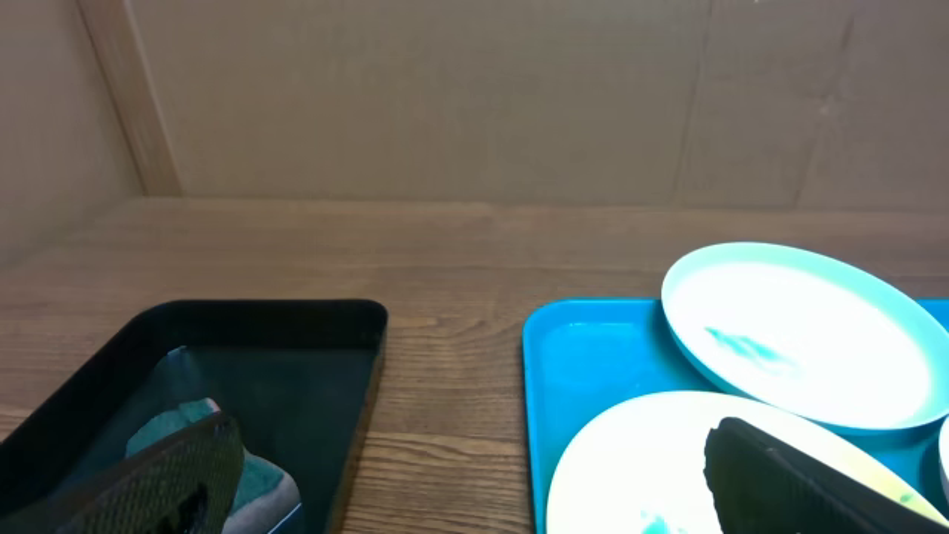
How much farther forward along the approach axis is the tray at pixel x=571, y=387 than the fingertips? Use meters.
0.190 m
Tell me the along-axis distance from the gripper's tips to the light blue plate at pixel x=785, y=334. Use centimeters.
23.1 cm
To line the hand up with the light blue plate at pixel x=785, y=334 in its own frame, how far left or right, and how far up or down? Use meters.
0.233 m to the right and 0.131 m down
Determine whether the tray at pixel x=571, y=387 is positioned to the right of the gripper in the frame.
Yes
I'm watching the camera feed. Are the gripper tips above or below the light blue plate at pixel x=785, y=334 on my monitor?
Below
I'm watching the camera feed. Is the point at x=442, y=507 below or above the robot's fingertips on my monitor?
Below
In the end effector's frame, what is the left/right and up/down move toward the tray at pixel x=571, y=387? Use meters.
0.066 m to the right and 0.146 m down
